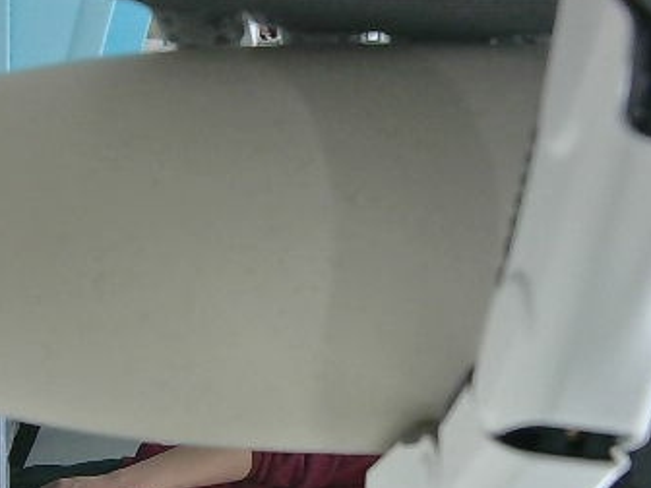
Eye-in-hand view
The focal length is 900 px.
Q: Depth-wise, which is further back, the point at (78,339) or the point at (605,122)?
(a) the point at (605,122)
(b) the point at (78,339)
A: (b) the point at (78,339)
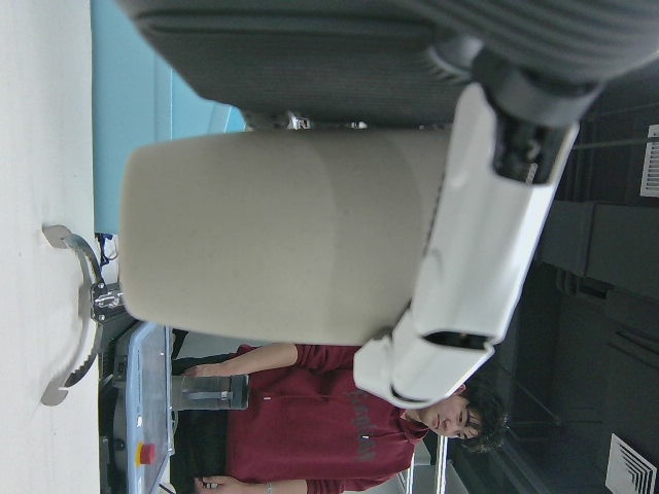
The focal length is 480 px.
Q: Depth-wise, which is further back, the point at (266,112) or the point at (28,422)?
(a) the point at (28,422)
(b) the point at (266,112)
A: (a) the point at (28,422)
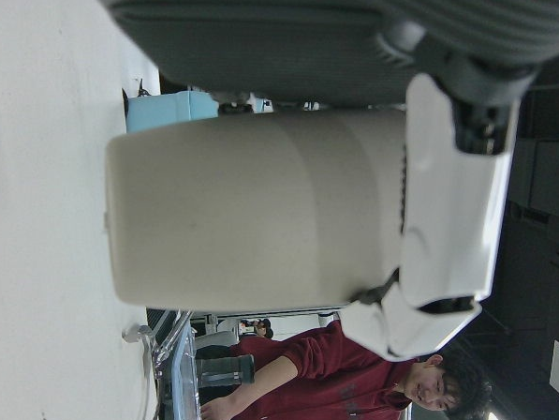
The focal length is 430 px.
Q: Depth-wise, which is further back, the point at (42,22) or the point at (239,217)?
(a) the point at (239,217)
(b) the point at (42,22)
A: (b) the point at (42,22)
